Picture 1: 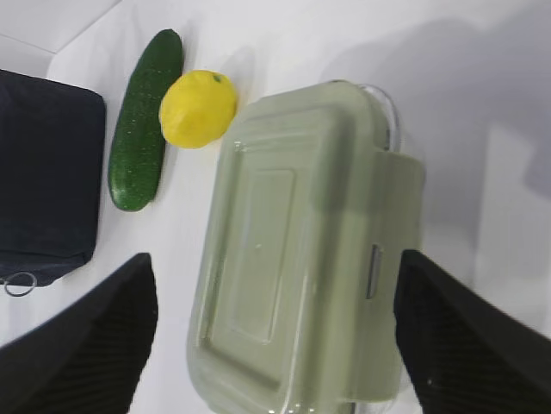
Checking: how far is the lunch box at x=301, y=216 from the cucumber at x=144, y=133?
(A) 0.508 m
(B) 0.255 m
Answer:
B
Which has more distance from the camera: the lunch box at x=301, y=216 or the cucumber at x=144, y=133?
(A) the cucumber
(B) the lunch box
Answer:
A
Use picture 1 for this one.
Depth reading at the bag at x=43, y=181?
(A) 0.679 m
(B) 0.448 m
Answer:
B
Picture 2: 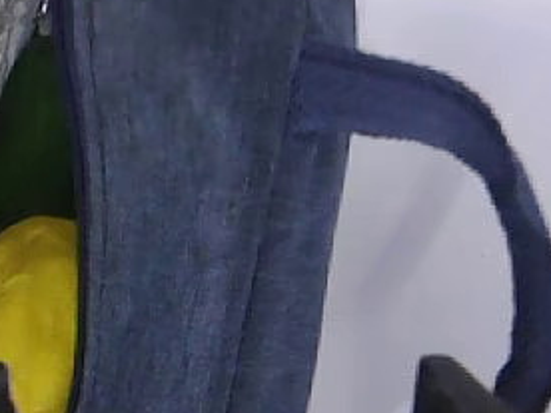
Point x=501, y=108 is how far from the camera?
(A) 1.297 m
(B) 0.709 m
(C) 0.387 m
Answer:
C
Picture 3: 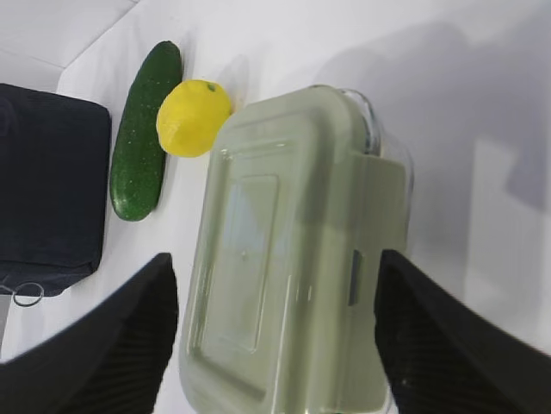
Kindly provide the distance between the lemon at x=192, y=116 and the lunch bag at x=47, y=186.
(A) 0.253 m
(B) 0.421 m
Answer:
A
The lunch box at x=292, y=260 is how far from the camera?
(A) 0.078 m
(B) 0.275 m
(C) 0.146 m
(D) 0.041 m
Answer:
C
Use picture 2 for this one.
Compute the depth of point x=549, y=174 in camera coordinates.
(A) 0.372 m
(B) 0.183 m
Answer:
A
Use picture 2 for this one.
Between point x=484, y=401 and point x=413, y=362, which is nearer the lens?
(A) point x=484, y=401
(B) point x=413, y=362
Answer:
A
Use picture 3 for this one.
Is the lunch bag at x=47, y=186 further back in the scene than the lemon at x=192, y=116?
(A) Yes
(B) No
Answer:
A
